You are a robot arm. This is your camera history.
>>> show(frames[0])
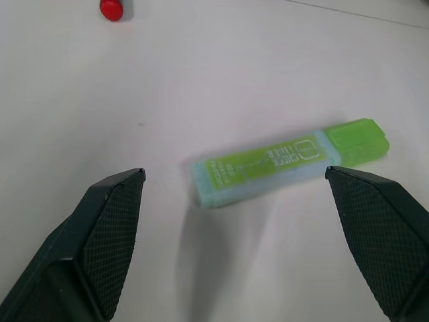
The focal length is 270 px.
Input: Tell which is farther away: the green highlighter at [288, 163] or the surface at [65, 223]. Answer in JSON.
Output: {"value": "green highlighter at [288, 163]"}
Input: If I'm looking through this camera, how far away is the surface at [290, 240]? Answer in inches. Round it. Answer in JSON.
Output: {"value_in": 5}
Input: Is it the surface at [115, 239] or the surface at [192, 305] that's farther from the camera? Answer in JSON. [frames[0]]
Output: {"value": "surface at [192, 305]"}
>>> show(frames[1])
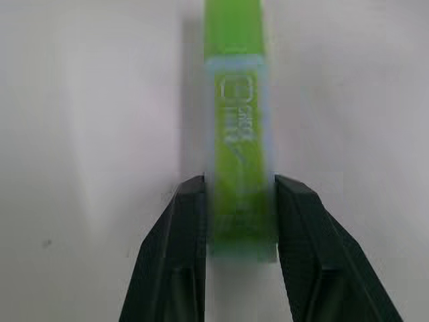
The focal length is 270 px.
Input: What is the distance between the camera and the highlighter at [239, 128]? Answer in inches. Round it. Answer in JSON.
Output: {"value_in": 3}
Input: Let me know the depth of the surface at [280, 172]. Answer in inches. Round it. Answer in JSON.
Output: {"value_in": 4}
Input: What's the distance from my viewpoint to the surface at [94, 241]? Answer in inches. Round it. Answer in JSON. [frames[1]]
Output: {"value_in": 4}
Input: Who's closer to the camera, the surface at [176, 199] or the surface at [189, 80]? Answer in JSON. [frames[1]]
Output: {"value": "surface at [176, 199]"}
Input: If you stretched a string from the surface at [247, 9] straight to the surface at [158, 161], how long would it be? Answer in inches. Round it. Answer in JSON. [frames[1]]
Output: {"value_in": 3}
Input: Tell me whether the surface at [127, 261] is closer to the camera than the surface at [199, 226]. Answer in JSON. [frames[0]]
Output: {"value": true}
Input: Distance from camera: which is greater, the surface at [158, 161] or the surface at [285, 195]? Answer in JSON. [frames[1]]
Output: {"value": "surface at [158, 161]"}
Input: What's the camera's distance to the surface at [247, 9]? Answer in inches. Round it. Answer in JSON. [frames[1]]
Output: {"value_in": 4}
